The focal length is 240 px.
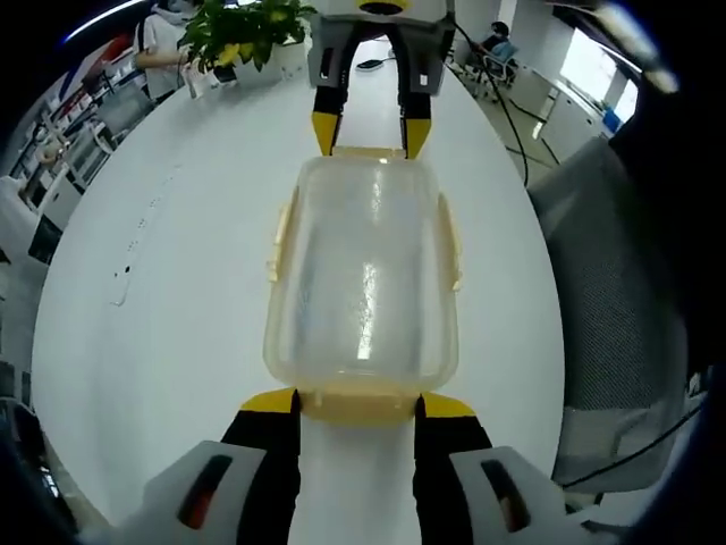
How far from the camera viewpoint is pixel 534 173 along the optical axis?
155.3 cm

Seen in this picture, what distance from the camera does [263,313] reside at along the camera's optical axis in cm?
21.3

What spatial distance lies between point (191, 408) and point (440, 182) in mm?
395

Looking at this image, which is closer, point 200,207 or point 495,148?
point 200,207

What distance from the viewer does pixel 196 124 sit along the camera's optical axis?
1.255 ft

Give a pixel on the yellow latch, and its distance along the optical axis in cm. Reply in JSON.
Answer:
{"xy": [357, 403], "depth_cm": 10.7}

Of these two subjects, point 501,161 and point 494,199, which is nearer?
point 494,199

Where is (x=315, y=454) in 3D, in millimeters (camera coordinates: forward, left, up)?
(163, 38, -149)

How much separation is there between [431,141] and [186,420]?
1.624 ft

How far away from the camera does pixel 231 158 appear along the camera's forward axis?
30.9cm

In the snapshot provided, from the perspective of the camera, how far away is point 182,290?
220 mm

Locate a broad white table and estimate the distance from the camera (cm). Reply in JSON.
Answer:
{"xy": [170, 284], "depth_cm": 22.2}

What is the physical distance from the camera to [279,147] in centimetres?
31.4

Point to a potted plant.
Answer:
[244, 32]

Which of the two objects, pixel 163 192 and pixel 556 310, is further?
pixel 163 192

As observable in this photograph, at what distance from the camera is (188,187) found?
0.937 ft

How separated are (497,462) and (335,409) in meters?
0.08

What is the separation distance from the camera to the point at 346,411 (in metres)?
0.11

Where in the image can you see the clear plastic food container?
(363, 284)

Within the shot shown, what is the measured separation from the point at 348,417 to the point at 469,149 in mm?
407

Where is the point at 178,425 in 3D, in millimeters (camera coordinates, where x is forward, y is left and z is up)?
(161, 189, -151)
